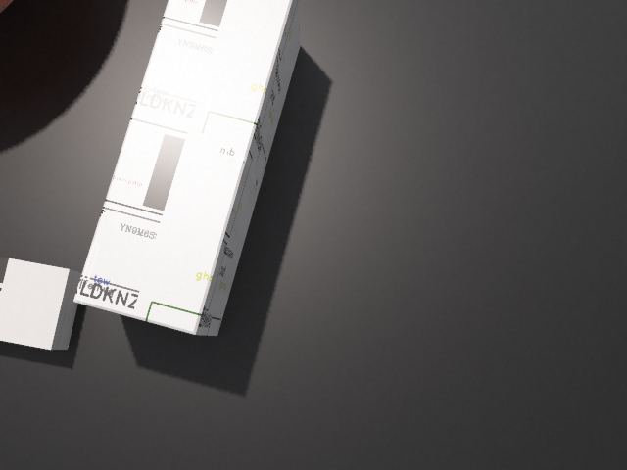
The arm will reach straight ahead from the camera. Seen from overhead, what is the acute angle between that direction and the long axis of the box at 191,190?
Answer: roughly 16°
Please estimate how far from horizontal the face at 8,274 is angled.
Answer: roughly 0°
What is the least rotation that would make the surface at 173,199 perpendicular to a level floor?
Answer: roughly 90°
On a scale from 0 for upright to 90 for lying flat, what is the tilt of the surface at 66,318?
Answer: roughly 0°
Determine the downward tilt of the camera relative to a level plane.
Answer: roughly 82°
